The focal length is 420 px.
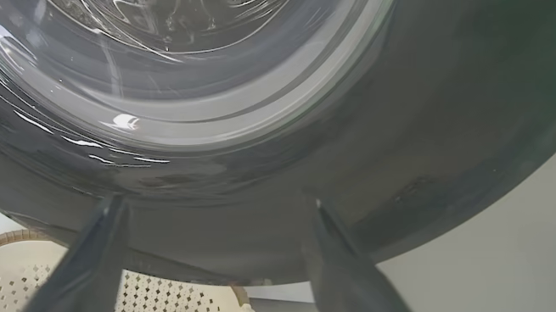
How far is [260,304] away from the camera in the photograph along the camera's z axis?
22.82 inches

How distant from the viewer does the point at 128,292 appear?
0.466 m

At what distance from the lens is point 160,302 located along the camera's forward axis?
47.7cm

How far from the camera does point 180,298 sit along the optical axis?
473 mm
